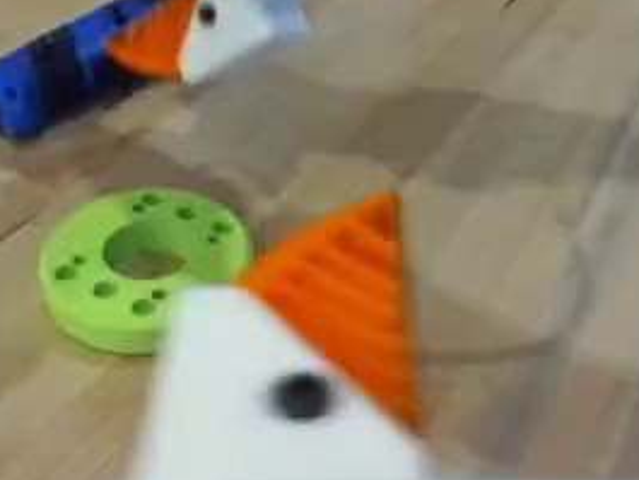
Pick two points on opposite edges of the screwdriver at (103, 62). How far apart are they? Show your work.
True size ≈ 4.9 cm
Opposite edges: (80, 15), (120, 97)
Size in pixels = sqrt((120 - 80)^2 + (97 - 15)^2) = 91 px
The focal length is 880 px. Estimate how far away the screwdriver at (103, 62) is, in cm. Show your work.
Depth = focal length * true size / size in pixels = 880 * 4.9 / 91 = 47.4 cm
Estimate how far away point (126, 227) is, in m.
0.387
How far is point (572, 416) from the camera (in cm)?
35.5
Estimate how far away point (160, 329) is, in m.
0.343
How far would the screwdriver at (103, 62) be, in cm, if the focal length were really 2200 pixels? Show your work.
Depth = focal length * true size / size in pixels = 2200 * 4.9 / 91 = 118.5 cm
